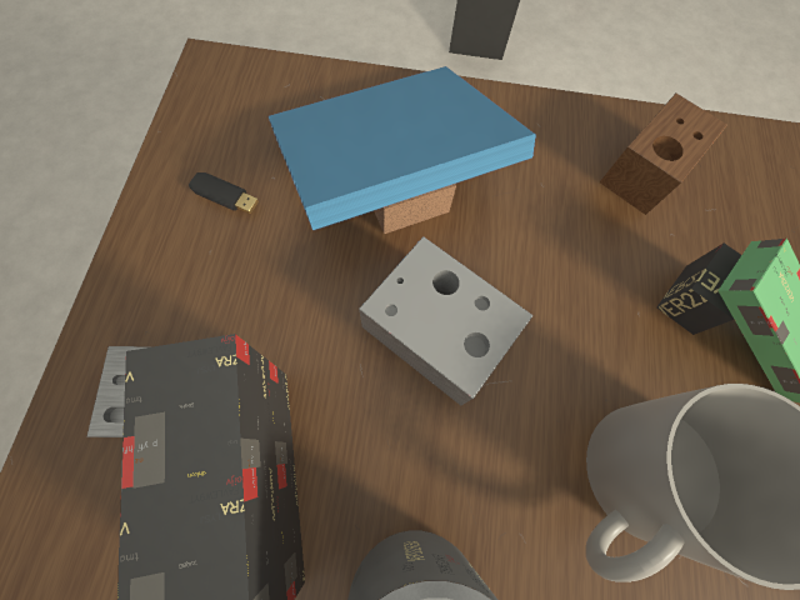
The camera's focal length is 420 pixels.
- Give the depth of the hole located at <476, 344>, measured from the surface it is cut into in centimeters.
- ~1 cm
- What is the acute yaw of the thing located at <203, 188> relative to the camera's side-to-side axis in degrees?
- ~25 degrees
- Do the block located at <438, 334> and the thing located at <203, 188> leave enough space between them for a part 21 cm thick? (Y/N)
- N
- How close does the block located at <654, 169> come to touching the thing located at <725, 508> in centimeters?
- ~15 cm
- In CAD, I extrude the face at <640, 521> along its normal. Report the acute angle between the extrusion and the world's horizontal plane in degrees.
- ~2 degrees
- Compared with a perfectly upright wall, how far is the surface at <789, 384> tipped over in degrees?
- ~0 degrees
